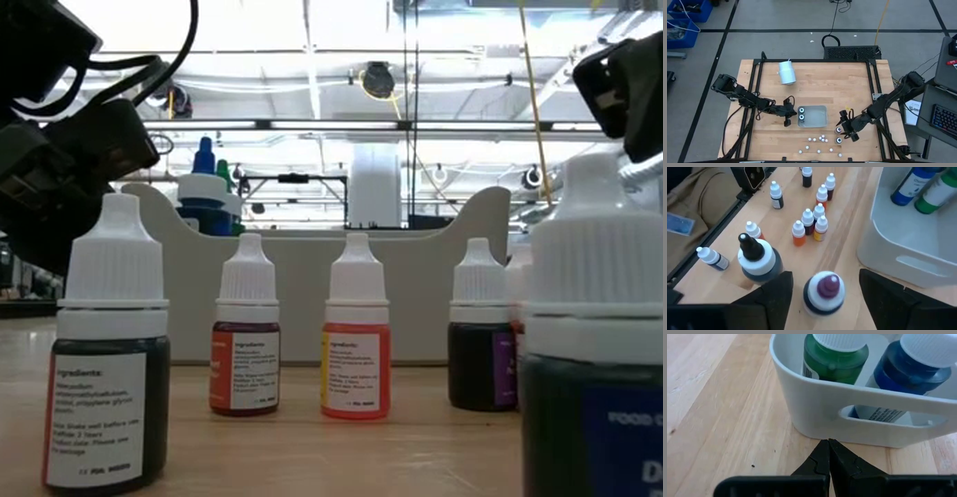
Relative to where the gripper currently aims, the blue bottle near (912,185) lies 5.7 inches to the right and 2.7 inches up.
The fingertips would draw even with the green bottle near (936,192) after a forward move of 5.9 inches.
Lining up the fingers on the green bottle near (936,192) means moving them 7.2 inches to the right and 2.3 inches up.
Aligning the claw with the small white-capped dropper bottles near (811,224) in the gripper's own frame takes 0.5 inches to the left and 0.6 inches up.
